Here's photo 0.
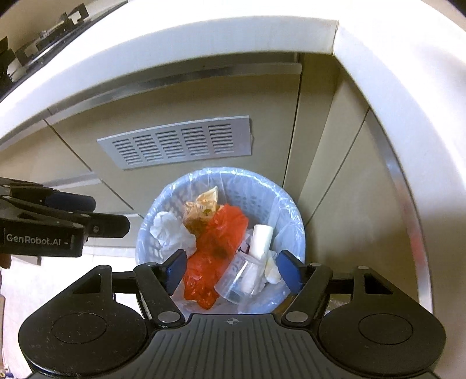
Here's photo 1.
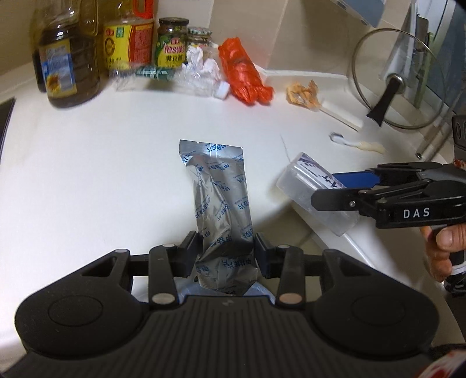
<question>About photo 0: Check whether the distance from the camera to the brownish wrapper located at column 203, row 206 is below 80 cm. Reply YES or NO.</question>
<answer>YES</answer>
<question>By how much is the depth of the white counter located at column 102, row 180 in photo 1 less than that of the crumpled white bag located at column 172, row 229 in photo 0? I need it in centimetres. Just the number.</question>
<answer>10.4</answer>
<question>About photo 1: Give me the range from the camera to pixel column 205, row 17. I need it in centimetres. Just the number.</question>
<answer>42.7</answer>
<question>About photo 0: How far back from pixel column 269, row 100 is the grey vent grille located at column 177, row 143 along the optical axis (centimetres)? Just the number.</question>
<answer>6.4</answer>
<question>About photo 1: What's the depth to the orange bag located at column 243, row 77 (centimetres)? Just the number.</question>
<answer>35.4</answer>
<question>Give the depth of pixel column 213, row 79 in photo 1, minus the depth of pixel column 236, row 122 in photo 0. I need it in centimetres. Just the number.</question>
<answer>10.3</answer>
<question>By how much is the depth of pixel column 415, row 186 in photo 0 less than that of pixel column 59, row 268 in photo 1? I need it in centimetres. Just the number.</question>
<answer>6.0</answer>
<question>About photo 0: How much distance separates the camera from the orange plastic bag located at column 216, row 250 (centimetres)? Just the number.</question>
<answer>31.3</answer>
